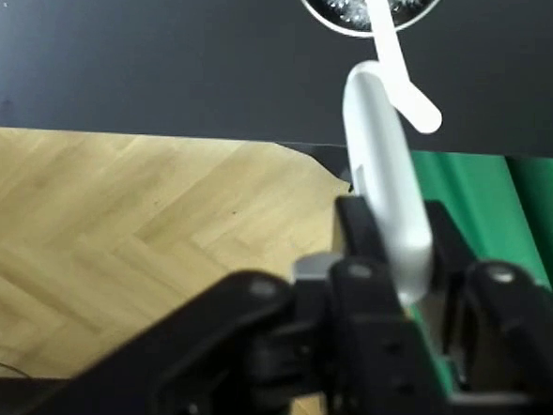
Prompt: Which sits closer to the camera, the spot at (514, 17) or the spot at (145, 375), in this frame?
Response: The spot at (145, 375) is closest.

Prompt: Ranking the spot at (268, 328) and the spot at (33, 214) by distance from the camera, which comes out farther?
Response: The spot at (33, 214) is further away.

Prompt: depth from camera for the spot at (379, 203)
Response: About 6.1 inches from the camera.

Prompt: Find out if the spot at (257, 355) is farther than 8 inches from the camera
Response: No

